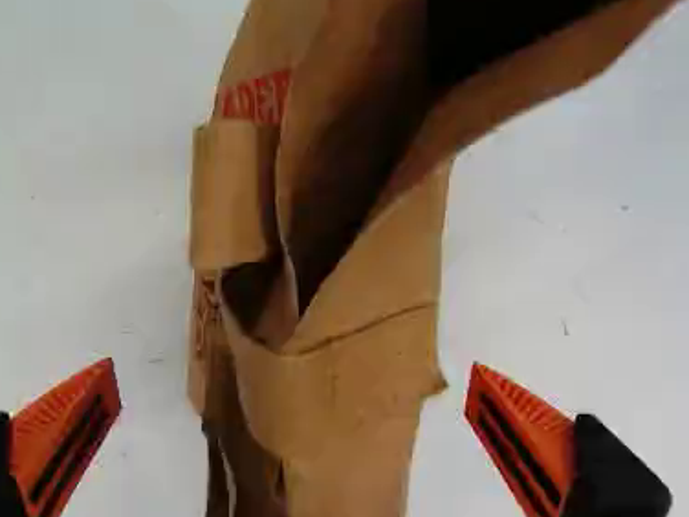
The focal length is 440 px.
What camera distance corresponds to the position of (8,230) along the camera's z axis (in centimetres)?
32.1

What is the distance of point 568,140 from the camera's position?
1.302 feet

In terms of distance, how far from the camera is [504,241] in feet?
1.326

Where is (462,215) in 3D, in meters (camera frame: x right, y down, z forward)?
(0.100, -0.036, 0.391)

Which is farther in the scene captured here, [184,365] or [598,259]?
[598,259]

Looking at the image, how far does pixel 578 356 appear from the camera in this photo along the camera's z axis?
1.453 ft

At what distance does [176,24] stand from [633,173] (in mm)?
400

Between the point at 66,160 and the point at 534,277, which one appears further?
the point at 534,277

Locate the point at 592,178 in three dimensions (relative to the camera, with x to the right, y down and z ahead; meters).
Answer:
(0.214, -0.069, 0.408)

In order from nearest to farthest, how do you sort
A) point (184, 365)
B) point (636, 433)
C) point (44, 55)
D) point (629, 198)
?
1. point (44, 55)
2. point (184, 365)
3. point (629, 198)
4. point (636, 433)

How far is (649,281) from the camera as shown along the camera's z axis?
44.0 centimetres

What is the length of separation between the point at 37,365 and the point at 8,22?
267mm

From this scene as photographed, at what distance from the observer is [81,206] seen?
0.329 meters

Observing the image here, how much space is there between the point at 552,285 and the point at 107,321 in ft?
1.302

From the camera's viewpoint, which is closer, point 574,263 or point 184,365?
point 184,365

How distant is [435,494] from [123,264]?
374 millimetres

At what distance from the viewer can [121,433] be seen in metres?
0.370

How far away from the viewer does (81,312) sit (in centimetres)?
34.4

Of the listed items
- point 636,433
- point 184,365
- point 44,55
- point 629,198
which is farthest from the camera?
point 636,433

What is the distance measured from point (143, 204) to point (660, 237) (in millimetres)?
459

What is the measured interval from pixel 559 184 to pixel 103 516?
516mm

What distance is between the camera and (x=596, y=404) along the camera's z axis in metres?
0.458

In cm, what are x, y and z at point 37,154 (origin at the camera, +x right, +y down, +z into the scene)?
(-23.5, -8.0, 31.6)
